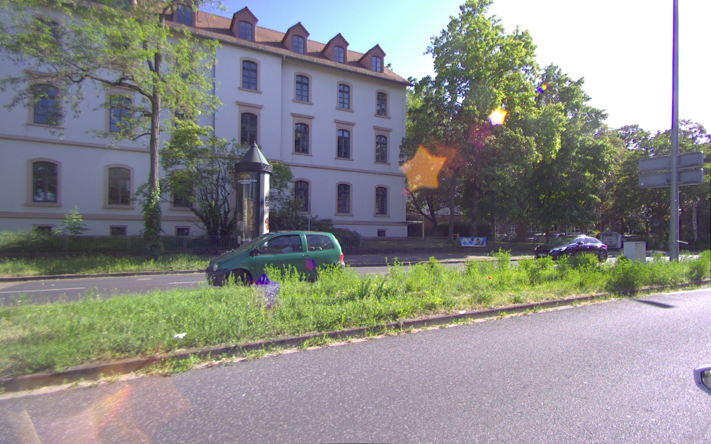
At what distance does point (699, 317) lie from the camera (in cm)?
618

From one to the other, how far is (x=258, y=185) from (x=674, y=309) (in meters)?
14.4

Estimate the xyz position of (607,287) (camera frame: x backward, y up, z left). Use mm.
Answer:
(-8317, -1384, -5681)

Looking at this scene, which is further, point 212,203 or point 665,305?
point 212,203

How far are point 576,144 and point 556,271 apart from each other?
91.9 feet

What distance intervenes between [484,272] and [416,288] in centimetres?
210

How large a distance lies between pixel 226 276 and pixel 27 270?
9.89 m

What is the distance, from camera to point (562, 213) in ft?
101

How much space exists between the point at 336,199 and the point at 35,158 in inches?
776

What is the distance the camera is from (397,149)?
31.1m

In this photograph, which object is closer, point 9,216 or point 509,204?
point 9,216

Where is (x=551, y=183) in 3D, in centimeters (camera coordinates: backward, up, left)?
(-3158, 344, -1677)

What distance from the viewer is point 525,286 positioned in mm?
7745

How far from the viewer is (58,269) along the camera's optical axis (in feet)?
41.5

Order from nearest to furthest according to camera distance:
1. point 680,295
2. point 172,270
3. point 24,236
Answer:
point 680,295
point 172,270
point 24,236

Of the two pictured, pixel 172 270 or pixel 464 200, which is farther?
pixel 464 200

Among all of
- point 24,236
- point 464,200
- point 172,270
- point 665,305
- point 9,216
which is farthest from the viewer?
point 464,200

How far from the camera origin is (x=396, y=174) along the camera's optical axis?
30981 mm

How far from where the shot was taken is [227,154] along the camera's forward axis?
20.8m

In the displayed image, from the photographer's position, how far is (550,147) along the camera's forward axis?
26.7 metres

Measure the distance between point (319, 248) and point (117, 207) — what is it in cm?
1836

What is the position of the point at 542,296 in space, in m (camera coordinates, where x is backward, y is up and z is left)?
(-7.12, -1.35, -3.59)

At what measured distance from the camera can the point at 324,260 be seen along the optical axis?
30.4 ft
